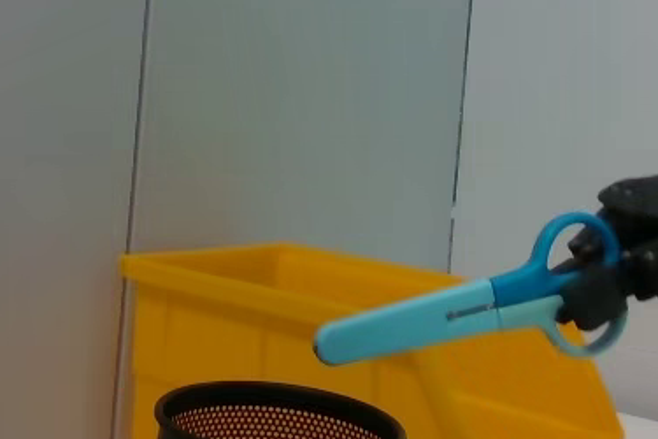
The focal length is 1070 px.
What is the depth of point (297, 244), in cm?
66.3
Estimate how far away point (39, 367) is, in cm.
55.3
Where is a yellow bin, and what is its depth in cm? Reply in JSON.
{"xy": [513, 427], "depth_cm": 55.2}
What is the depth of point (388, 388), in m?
0.461
